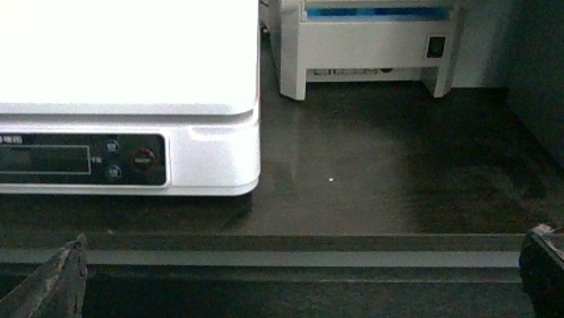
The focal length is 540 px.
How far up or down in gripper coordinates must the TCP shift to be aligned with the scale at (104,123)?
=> Move 3.9 in down.
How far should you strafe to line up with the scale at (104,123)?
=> 4.2 in to the left or so.
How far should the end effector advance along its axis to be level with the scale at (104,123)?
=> 9.1 in along the approach axis.
